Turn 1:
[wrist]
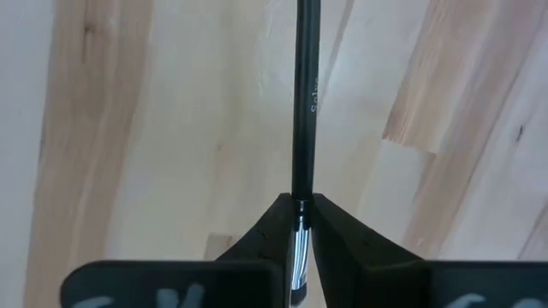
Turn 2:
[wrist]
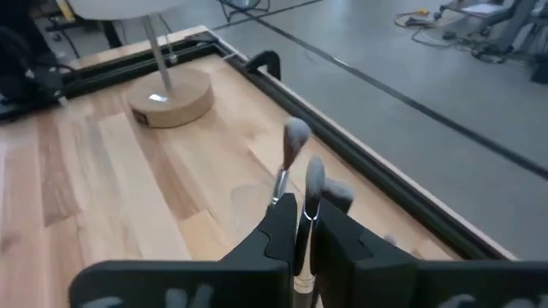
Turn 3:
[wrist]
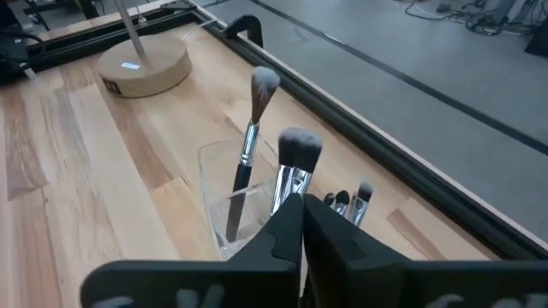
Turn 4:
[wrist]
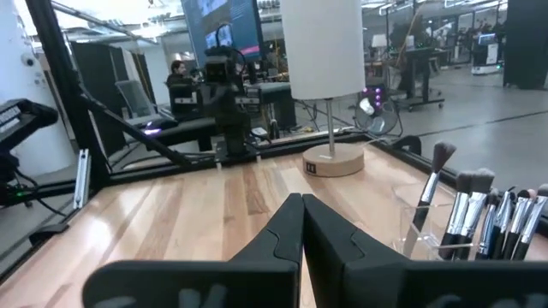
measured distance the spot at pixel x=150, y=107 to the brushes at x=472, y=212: 3426 mm
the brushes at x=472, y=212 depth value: 273 mm
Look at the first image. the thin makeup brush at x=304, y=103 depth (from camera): 91 mm
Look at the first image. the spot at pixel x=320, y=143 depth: 161 mm
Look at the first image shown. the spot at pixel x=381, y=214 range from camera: 182 mm
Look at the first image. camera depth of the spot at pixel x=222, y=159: 151 mm
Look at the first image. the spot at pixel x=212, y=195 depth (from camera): 155 mm
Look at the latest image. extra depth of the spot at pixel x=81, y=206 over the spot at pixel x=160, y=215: 86 mm
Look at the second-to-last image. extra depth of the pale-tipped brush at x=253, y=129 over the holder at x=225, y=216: 33 mm
